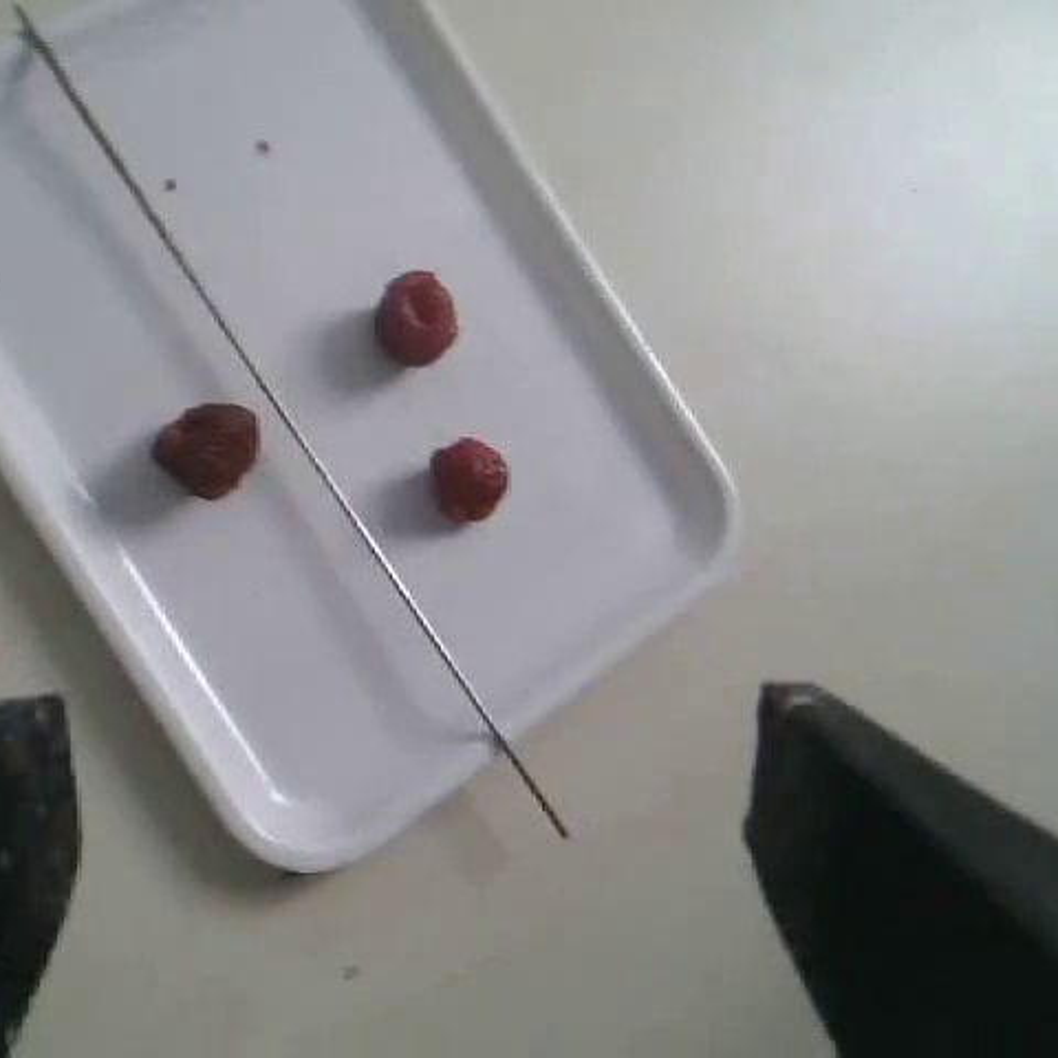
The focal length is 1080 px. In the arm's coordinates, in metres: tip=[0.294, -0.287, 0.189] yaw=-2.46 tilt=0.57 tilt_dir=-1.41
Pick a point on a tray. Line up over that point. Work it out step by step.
Tray: at (320, 148)
Going straight down, the gripper lands at: (191, 678)
Offset right in the image ~ 0.038 m
Offset up in the image ~ 0.167 m
Image right, in the arm's axes = (cos(yaw), sin(yaw)) = (cos(-2.46), sin(-2.46)) = (-0.777, -0.630)
Image up, in the arm's axes = (-sin(yaw), cos(yaw)) = (0.630, -0.777)
Move = offset right * image right + offset up * image up = 0.038 * (-0.777, -0.630) + 0.167 * (0.630, -0.777) = (0.076, -0.154) m
Goal = tip + move = (0.294, -0.287) + (0.076, -0.154) = (0.370, -0.441) m
Distance to move = sqrt(0.076**2 + (-0.154)**2) = 0.172 m
Lined up before moving (within 0.02 m)? 0.172 >= 0.02, so no
